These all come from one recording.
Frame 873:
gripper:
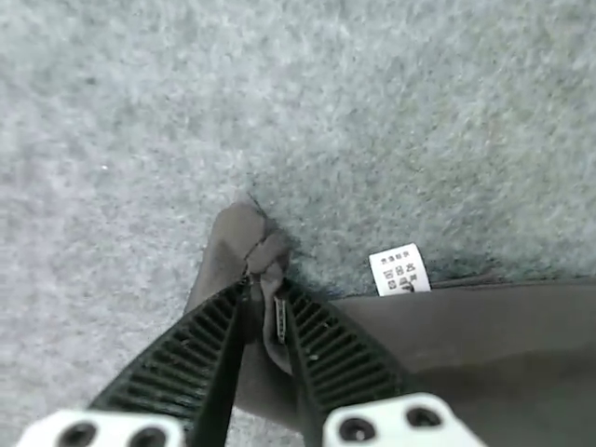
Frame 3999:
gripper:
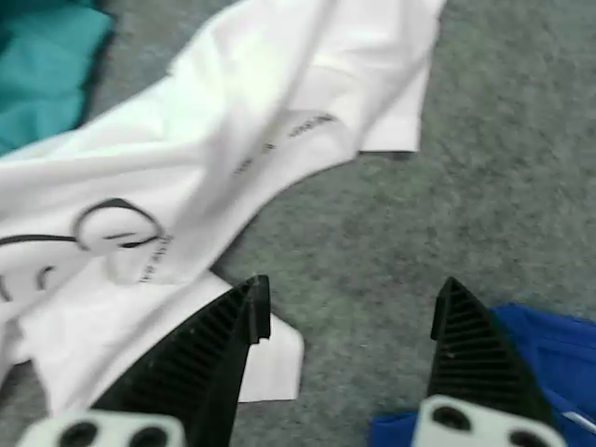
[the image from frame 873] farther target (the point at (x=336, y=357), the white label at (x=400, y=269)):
the white label at (x=400, y=269)
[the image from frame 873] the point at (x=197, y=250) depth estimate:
124 mm
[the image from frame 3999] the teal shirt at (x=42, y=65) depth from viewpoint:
171 mm
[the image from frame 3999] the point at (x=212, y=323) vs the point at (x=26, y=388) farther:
the point at (x=26, y=388)
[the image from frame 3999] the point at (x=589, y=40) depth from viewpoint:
210 mm
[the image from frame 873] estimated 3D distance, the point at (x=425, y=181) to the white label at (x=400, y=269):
27 mm
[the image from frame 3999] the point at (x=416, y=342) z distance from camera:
212 mm
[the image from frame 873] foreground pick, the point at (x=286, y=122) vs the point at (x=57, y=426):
the point at (x=57, y=426)
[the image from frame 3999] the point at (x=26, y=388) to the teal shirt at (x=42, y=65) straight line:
141 mm
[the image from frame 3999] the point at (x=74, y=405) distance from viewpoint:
177 mm
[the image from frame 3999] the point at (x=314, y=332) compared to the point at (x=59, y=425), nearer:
the point at (x=59, y=425)
